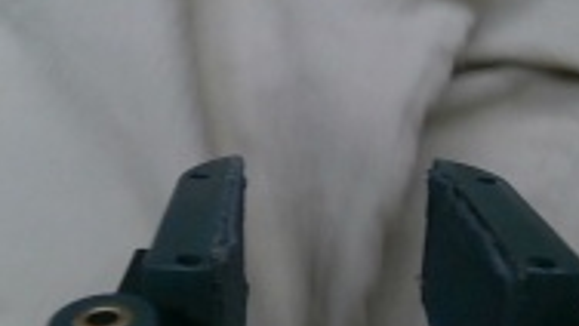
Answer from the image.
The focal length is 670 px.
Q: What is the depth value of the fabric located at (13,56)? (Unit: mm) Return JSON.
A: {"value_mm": 186}
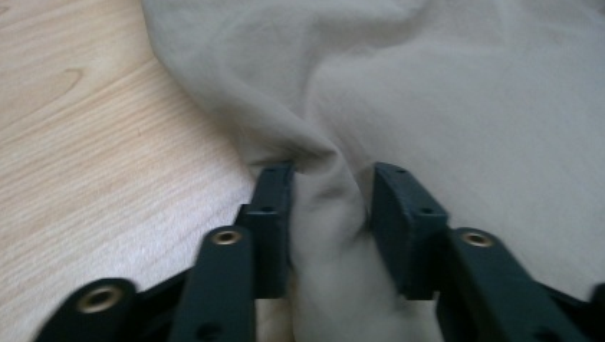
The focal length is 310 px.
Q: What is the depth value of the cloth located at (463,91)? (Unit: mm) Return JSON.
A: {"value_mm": 121}
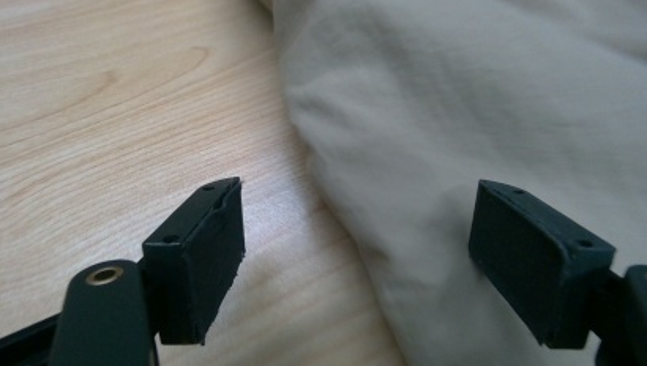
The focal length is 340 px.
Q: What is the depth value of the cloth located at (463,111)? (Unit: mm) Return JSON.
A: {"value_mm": 122}
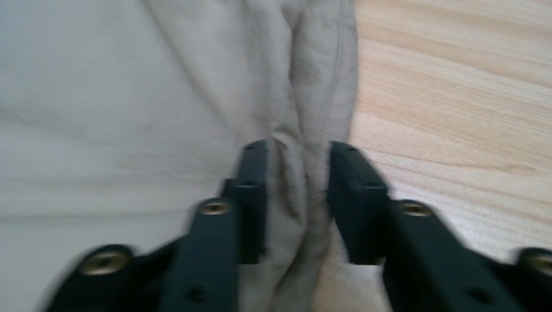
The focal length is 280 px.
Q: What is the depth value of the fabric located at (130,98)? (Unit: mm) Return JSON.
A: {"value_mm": 139}
